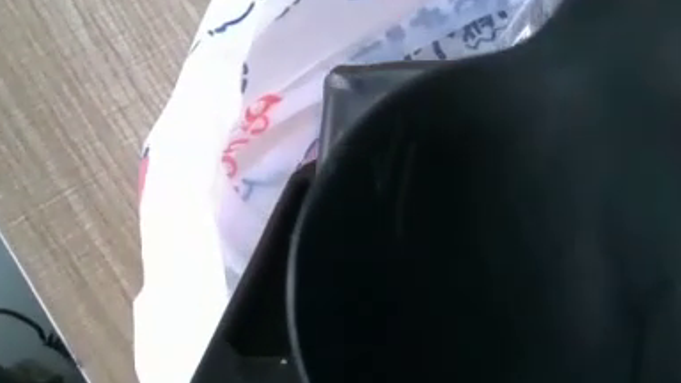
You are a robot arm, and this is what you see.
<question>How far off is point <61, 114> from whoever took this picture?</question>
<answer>25.5 centimetres from the camera.</answer>
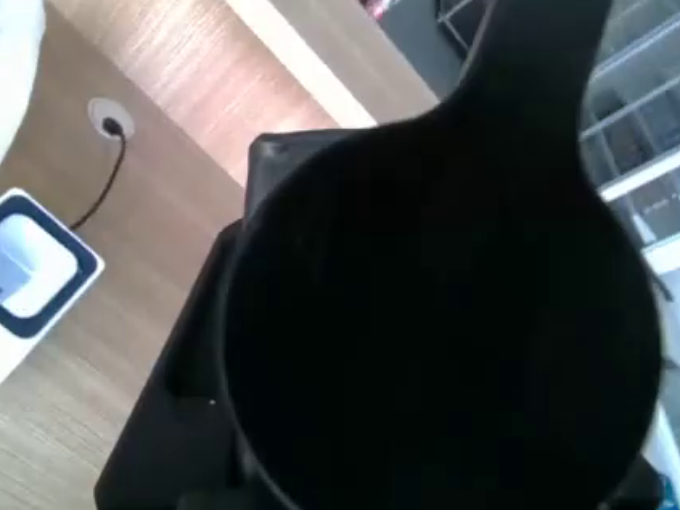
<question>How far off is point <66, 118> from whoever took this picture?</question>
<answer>55.6 centimetres from the camera.</answer>
